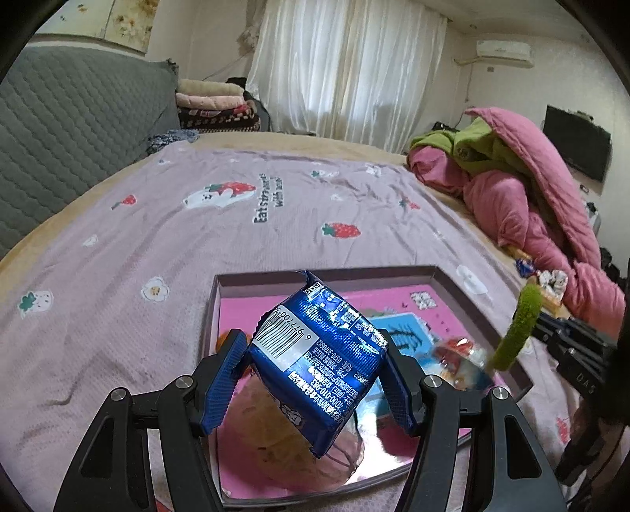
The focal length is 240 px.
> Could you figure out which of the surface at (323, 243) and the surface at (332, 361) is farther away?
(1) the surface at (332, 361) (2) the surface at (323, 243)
2
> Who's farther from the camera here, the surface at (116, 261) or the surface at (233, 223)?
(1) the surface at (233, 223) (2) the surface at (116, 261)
1
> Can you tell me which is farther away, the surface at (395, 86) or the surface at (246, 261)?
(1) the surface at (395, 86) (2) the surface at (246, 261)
1
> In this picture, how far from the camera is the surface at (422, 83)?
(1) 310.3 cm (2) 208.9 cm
2
